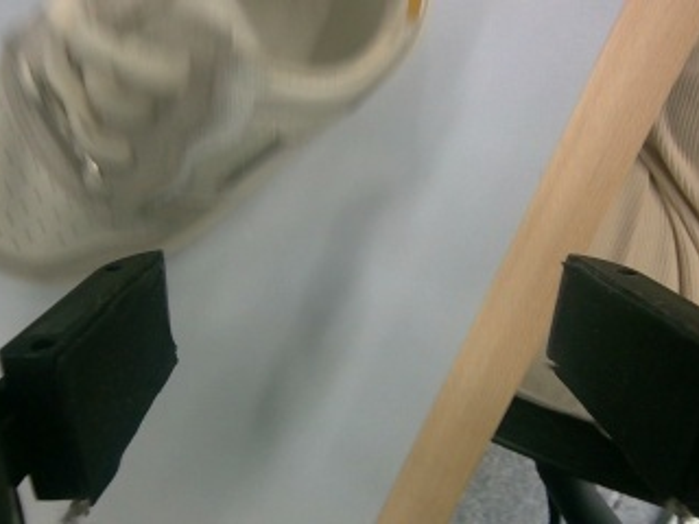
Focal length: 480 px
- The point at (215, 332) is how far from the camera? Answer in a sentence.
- The distance between the lens and the point at (215, 332) is 7.1 in.
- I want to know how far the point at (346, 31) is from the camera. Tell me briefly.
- The depth at the point at (346, 31) is 6.3 in.
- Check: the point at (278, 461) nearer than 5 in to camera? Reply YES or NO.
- NO
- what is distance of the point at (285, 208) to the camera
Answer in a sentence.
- The camera is separated from the point at (285, 208) by 6.9 in.
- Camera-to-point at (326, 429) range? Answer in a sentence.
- The point at (326, 429) lies at roughly 7.6 in from the camera.
